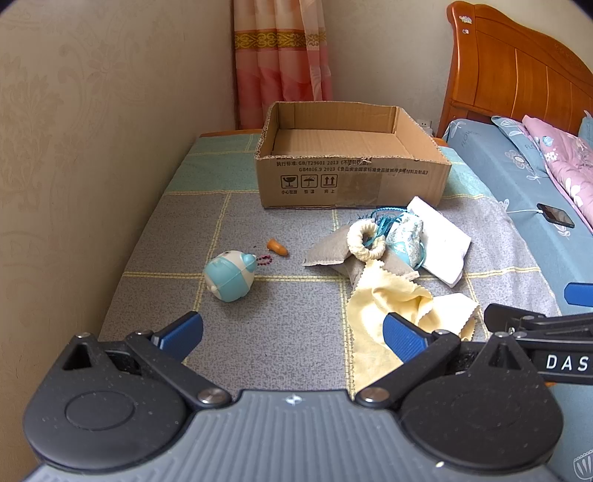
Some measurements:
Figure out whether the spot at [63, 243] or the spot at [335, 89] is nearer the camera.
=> The closer one is the spot at [63, 243].
